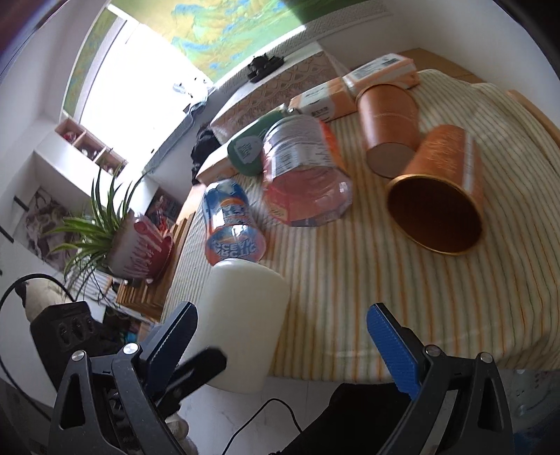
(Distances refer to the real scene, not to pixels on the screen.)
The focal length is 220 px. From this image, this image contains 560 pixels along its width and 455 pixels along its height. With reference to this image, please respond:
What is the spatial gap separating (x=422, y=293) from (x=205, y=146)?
57.90 inches

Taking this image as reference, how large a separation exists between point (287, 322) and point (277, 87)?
0.991 metres

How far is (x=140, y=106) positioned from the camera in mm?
1875

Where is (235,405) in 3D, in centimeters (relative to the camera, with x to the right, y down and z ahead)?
(-24.0, 85.1, 87.7)

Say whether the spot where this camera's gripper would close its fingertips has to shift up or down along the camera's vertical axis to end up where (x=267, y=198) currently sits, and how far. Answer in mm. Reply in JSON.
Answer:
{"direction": "up", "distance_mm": 75}

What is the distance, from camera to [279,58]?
2.878 feet

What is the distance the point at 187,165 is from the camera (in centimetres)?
204.1

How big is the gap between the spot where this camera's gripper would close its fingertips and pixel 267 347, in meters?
0.044

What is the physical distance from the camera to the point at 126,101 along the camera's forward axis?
69.00 inches

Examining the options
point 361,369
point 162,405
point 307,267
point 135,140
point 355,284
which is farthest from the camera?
point 135,140

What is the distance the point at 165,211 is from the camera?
2344 mm

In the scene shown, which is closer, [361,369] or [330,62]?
[361,369]

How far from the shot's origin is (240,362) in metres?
0.130

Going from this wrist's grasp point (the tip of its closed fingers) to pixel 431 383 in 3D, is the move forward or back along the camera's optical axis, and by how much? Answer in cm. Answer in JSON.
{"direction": "back", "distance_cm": 8.3}

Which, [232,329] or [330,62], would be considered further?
[330,62]

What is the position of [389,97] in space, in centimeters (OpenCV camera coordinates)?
(10.4, -14.1, 15.6)

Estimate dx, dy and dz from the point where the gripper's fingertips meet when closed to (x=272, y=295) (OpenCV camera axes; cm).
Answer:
(-0.7, 0.2, 2.5)

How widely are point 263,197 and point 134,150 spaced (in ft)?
8.917

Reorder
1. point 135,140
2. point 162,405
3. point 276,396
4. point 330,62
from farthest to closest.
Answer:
point 135,140
point 276,396
point 330,62
point 162,405

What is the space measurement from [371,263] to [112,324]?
2.400m

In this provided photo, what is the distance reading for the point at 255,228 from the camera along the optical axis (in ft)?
0.727

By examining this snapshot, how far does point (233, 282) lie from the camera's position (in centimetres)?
14.8

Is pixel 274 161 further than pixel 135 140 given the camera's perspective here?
No

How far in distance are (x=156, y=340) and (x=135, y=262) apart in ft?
1.366

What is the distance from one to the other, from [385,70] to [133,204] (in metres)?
2.565

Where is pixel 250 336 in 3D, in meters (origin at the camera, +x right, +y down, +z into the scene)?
(-0.021, 0.065, 0.138)

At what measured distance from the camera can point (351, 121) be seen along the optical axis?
10.86 inches
